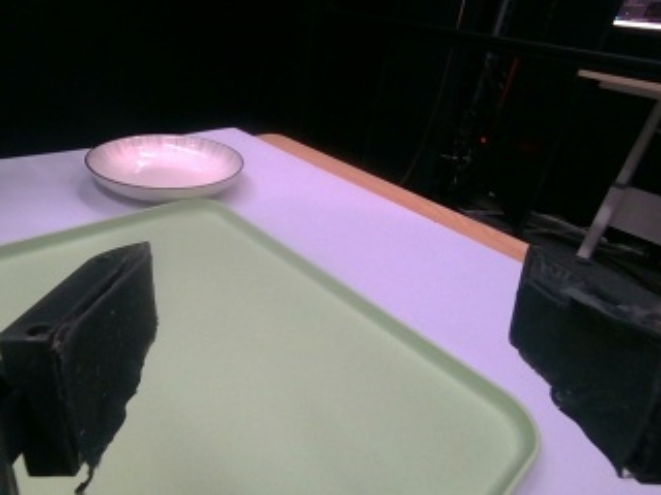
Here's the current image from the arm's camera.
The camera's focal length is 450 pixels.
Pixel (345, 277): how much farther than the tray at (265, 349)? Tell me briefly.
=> Roughly 10 cm farther from the camera.
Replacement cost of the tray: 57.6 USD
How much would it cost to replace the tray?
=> 57.6 USD
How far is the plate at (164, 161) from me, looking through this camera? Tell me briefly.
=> Roughly 57 cm.
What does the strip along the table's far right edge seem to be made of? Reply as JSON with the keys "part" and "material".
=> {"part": "table edge", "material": "wood or wood-look laminate"}
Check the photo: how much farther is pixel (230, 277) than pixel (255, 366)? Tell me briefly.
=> Close to 8 cm.
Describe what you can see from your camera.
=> A pale tabletop holds a large, empty light-green tray, with a shallow white dish with a dark rim behind it. Two black gripper fingers frame the view at the left and right. The background is mostly dark, with part of a stand or small table at the right.
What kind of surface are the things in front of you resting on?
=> A pale, lavender-white tabletop
